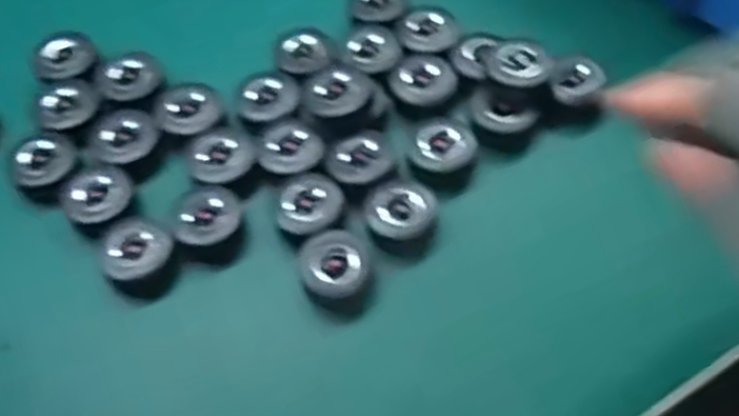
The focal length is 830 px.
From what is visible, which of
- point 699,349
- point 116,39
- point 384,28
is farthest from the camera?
point 116,39

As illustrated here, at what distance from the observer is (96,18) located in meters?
0.716

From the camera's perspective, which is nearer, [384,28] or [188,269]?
[188,269]

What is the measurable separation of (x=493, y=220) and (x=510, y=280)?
34 millimetres

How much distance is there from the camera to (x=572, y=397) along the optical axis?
0.442 meters

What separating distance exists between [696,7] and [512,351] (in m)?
0.231

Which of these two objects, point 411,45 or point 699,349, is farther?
point 411,45

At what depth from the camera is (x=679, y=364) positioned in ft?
1.425

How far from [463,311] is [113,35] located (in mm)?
441

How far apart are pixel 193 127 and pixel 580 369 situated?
0.249m

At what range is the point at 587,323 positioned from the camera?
1.464 feet

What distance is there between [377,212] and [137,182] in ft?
0.457

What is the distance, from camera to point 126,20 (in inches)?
28.61

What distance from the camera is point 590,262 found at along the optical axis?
1.472ft

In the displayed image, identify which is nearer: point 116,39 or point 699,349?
point 699,349

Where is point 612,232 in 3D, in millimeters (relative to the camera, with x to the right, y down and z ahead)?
(132, 13, 448)

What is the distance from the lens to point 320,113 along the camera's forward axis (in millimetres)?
445

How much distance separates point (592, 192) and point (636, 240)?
0.035m

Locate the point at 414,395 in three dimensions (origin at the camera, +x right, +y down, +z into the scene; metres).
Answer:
(0.024, 0.101, 0.447)

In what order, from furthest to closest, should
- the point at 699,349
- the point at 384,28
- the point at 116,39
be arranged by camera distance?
1. the point at 116,39
2. the point at 384,28
3. the point at 699,349

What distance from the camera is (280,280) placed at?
43.8 centimetres

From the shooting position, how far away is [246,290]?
17.25 inches

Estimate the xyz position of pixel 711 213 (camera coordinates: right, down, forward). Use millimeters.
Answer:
(122, 2, 295)
